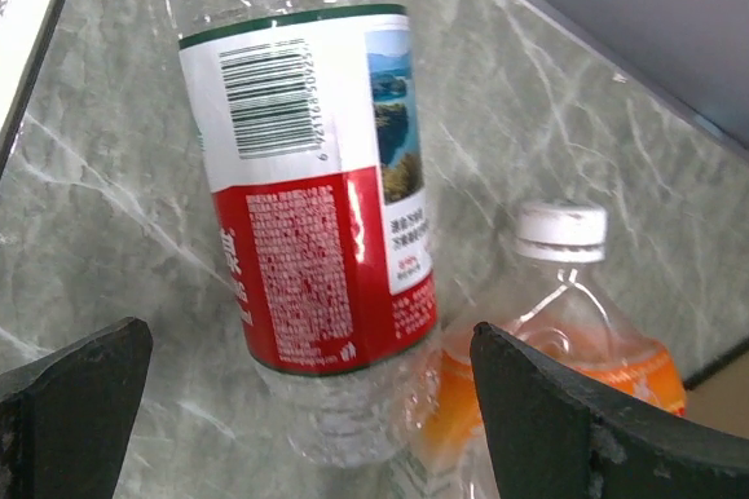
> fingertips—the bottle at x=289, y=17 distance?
7.7 cm
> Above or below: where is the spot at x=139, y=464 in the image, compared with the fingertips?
below
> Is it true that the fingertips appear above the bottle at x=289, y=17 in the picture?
no
